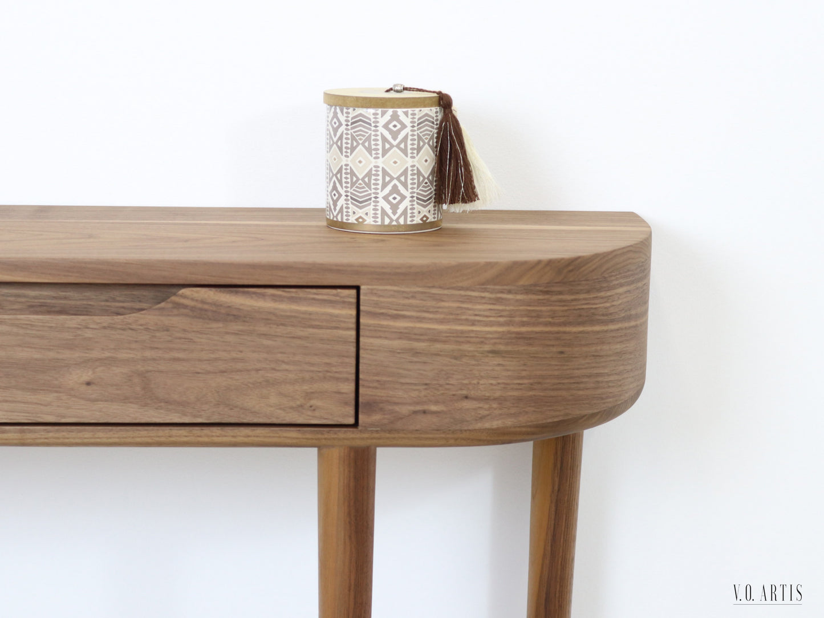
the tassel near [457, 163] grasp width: 0.036 meters.
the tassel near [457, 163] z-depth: 1.054 meters.
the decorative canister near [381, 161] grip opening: 0.089 meters.
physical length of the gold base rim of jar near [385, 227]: 0.094 meters.
